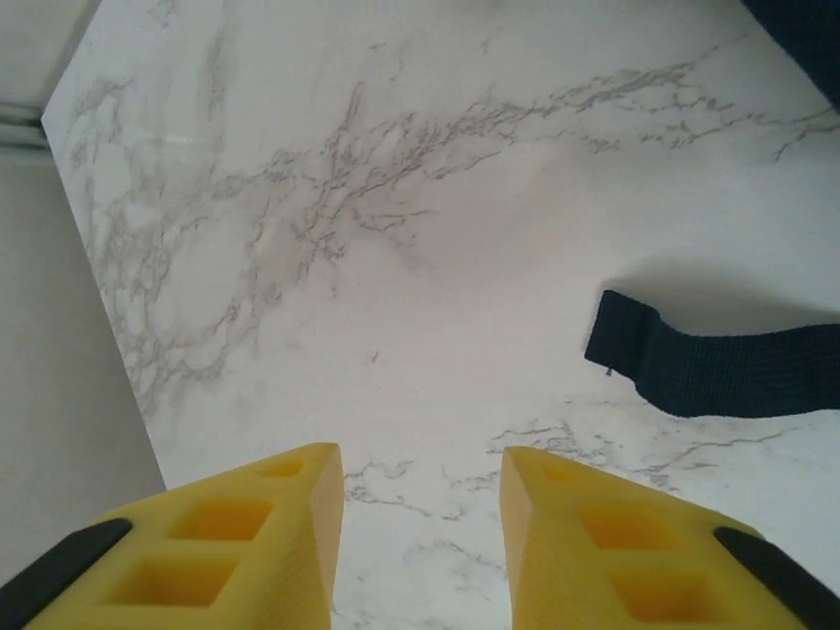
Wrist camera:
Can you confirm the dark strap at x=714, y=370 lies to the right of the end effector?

yes

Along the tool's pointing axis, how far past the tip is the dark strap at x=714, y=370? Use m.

0.055 m along the approach axis.

